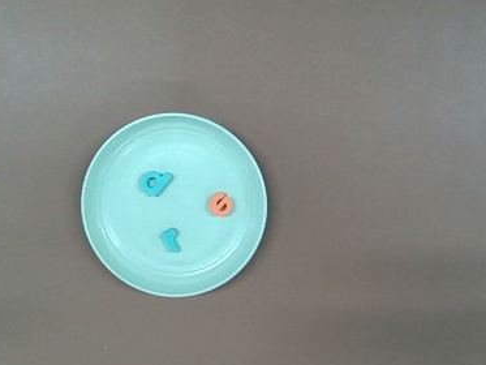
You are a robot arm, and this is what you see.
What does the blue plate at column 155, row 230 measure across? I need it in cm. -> 19.8 cm.
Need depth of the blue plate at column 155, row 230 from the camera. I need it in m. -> 0.562 m.
